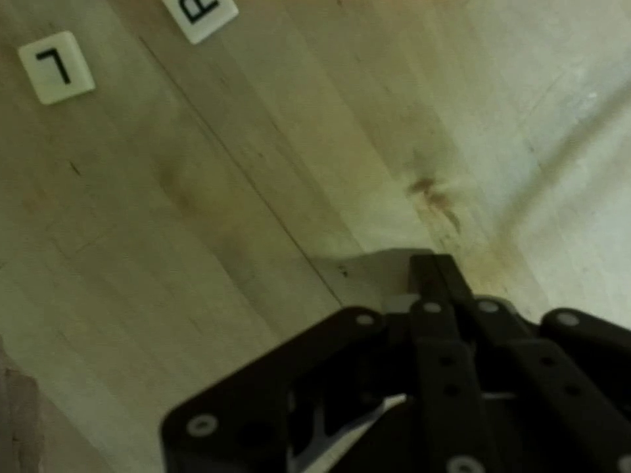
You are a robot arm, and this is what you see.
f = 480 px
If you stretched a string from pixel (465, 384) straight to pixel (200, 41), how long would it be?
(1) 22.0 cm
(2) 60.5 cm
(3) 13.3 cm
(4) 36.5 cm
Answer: (3)
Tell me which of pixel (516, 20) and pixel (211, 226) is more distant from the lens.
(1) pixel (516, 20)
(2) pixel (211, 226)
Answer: (2)
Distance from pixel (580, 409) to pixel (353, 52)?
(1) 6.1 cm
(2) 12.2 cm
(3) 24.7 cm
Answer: (2)
